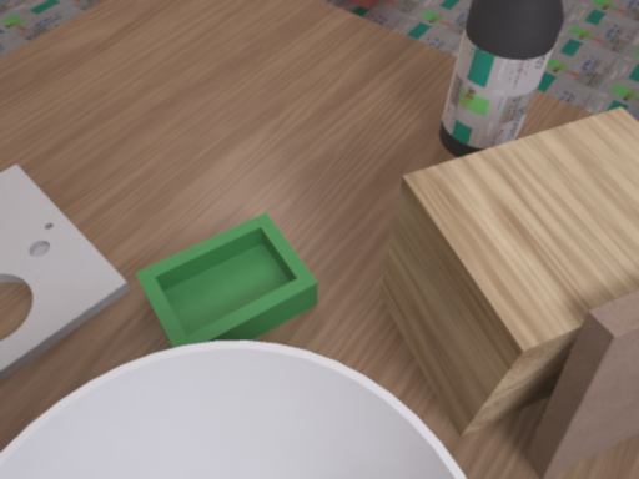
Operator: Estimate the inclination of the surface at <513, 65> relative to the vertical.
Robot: approx. 0 deg
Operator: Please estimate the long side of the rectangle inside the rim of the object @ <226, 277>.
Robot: approx. 67 mm
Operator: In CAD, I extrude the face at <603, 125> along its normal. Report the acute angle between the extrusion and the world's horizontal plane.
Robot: approx. 90 deg
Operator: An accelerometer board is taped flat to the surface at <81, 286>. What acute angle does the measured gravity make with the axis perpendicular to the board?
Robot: approx. 0 deg
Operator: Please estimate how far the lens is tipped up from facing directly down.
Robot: approx. 36 deg
